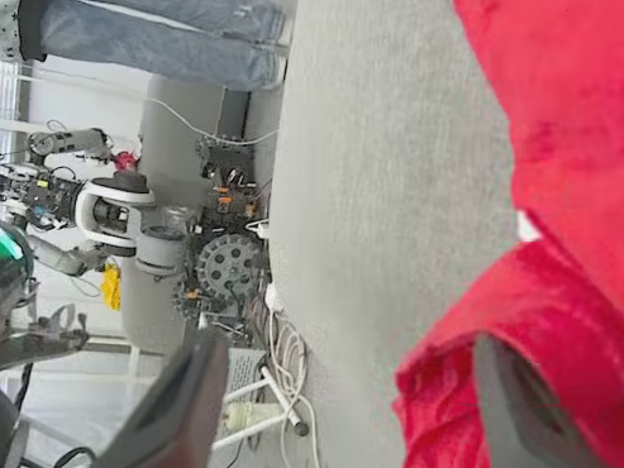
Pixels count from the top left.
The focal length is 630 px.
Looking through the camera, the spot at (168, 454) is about 8 centimetres away.
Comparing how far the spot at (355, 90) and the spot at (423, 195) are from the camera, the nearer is the spot at (423, 195).
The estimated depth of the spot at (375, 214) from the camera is 28 centimetres.
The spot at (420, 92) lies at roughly 24 centimetres from the camera.
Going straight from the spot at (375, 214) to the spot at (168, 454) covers 21 centimetres.
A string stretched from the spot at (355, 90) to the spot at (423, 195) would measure 10 centimetres.
